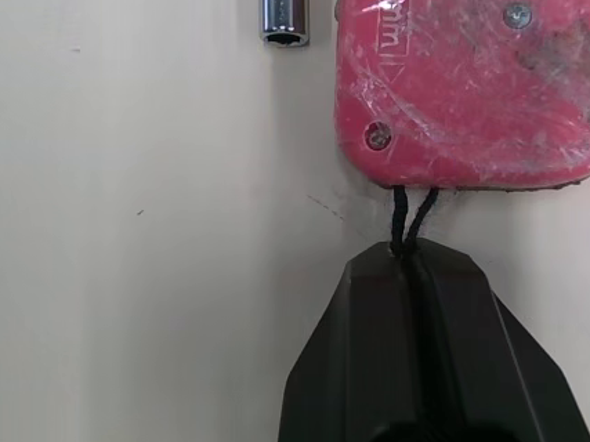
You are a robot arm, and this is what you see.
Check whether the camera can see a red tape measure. Yes
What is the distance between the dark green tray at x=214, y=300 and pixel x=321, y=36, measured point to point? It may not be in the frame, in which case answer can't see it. can't see it
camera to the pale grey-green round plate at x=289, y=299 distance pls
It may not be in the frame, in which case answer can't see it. can't see it
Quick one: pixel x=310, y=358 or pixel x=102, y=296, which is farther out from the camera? Pixel x=102, y=296
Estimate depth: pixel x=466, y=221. 10.2 cm
